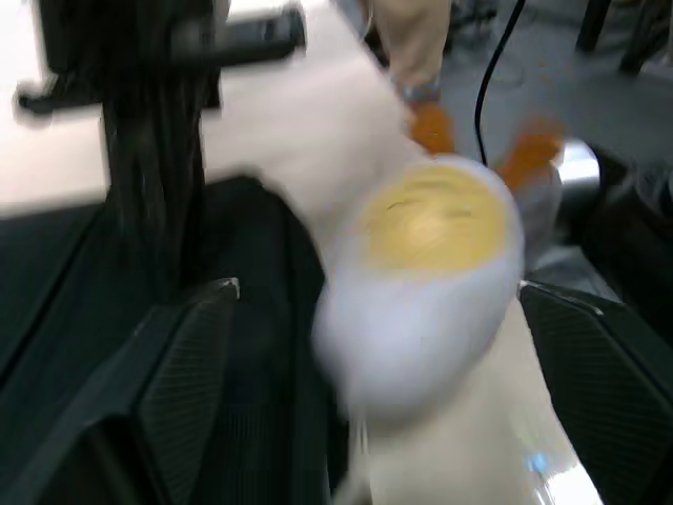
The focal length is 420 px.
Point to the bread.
Not in frame.
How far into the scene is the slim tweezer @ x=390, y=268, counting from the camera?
Not found.
